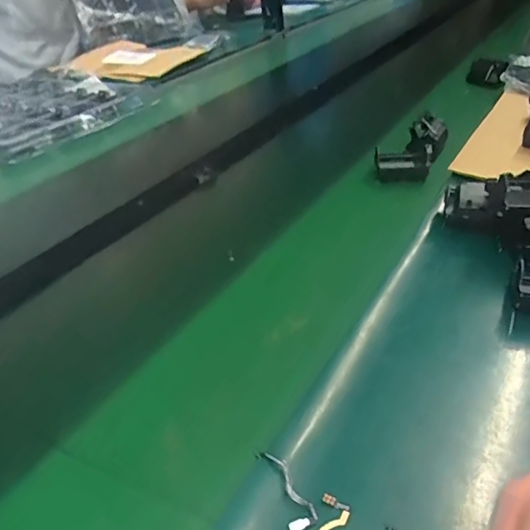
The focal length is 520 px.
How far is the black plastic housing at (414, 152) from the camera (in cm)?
68.2
